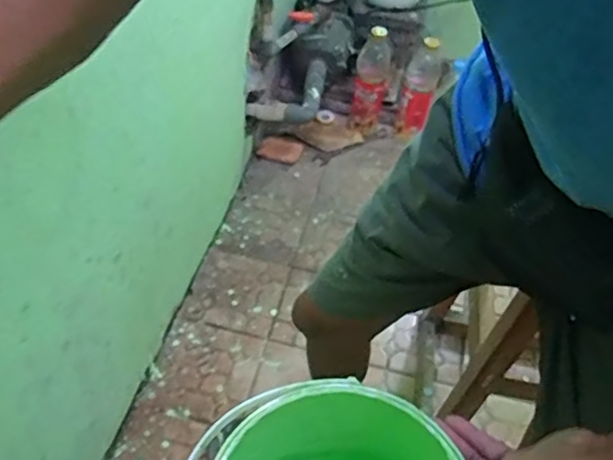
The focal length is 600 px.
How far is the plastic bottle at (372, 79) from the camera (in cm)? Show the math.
Opposite edges: (377, 26), (364, 133)
Real span ≈ 29.0 cm
Span in pixels = sqrt((377 - 364)^2 + (133 - 26)^2) = 108 px
Depth = focal length * real span / span in pixels = 600 * 29.0 / 108 = 161.1 cm
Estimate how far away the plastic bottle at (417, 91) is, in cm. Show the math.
Opposite edges: (436, 37), (402, 135)
Real span ≈ 27.2 cm
Span in pixels = sqrt((436 - 402)^2 + (135 - 37)^2) = 104 px
Depth = focal length * real span / span in pixels = 600 * 27.2 / 104 = 156.9 cm
